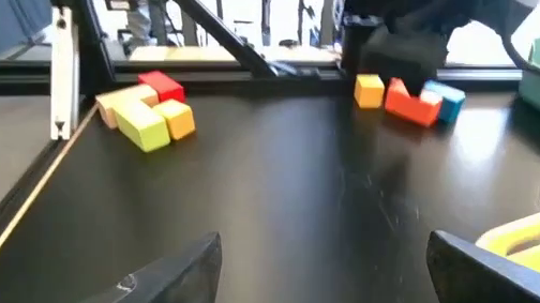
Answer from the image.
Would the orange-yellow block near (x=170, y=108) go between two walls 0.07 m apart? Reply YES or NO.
YES.
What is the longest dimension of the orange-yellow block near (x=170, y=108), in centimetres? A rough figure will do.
5 cm.
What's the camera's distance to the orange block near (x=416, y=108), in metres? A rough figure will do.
0.44 m.
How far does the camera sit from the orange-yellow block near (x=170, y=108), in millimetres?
387 mm.
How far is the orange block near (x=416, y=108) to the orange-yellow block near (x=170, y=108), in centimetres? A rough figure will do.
29 cm.
